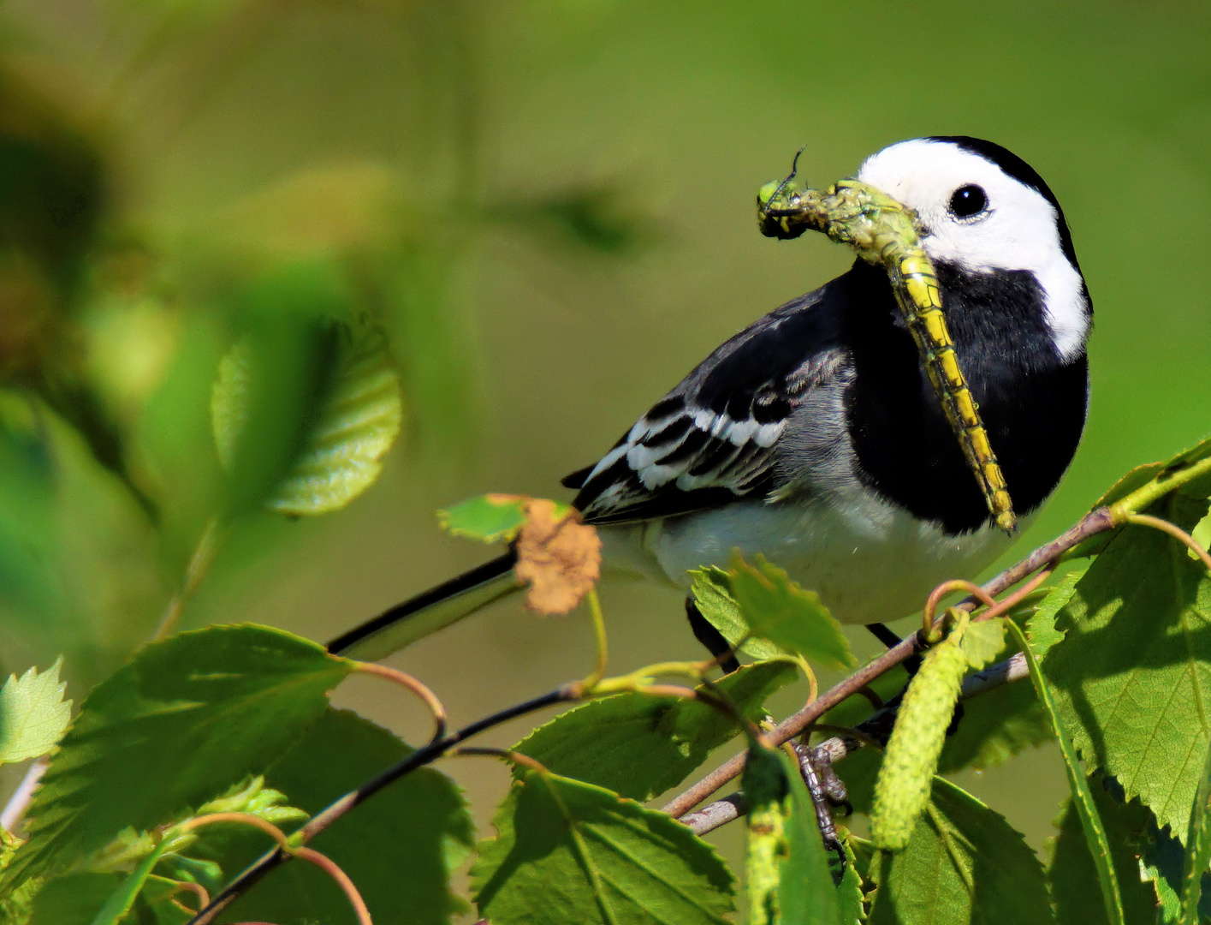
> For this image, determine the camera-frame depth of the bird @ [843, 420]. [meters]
Somewhere near 0.268 meters.
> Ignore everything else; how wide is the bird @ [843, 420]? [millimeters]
About 47 millimeters across.
